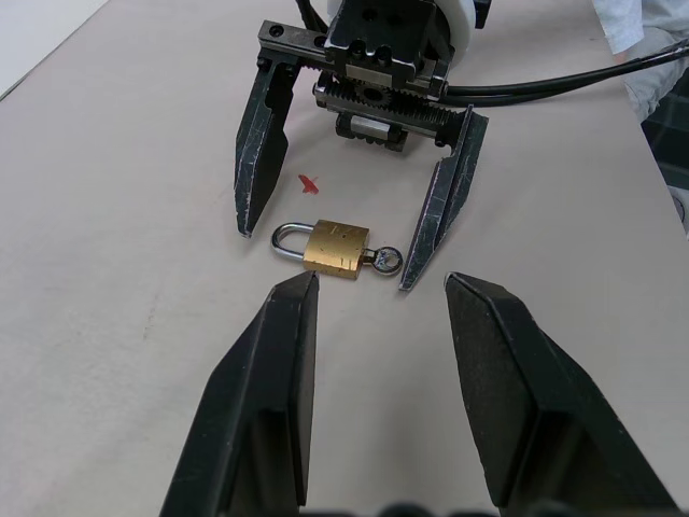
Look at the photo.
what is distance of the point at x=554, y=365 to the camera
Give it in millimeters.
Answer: 66 mm or so.
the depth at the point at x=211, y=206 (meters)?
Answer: I'd estimate 0.193 m.
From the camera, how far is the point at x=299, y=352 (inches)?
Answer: Somewhere near 2.7 in.
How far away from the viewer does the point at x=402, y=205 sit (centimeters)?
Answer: Roughly 19.3 cm.
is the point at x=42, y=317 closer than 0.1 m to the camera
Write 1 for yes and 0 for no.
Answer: 0
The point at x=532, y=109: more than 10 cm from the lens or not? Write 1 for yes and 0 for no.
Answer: 1
